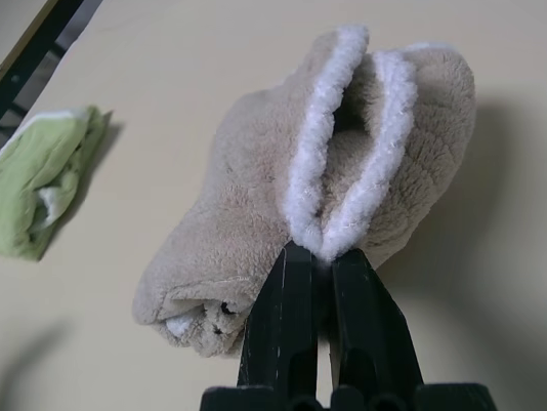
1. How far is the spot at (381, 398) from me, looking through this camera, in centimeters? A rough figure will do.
approx. 6 centimeters
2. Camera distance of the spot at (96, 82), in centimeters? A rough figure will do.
approx. 54 centimeters
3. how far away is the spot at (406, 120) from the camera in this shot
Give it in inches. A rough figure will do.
approx. 4 inches
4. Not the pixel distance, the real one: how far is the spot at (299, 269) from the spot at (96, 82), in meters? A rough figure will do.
approx. 0.53 meters
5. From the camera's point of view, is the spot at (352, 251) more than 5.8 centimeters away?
yes
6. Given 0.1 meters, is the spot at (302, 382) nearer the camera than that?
yes
